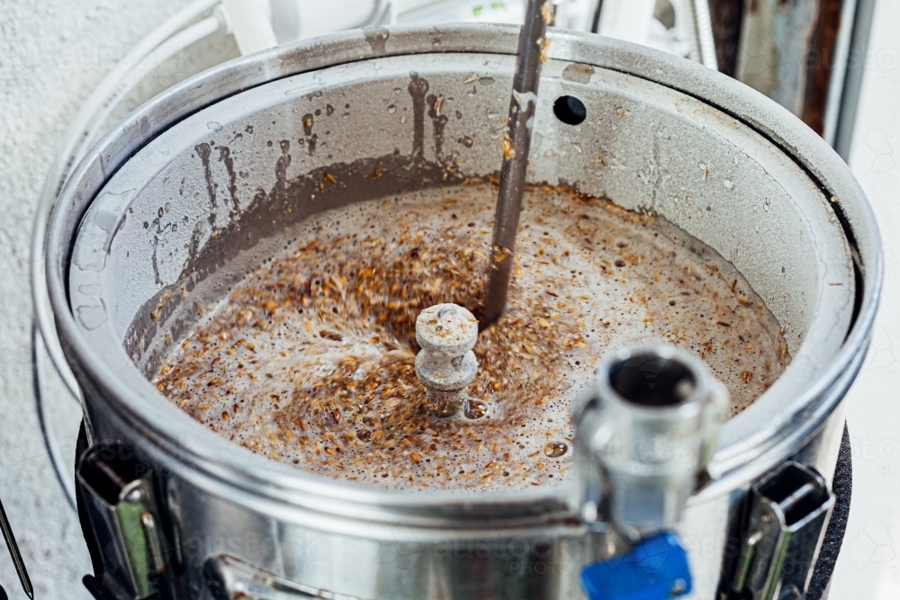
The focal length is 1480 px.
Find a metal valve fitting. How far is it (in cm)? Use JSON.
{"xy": [645, 438], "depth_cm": 45.6}
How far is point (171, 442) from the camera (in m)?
0.532
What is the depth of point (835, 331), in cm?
58.5
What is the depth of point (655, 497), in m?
0.473
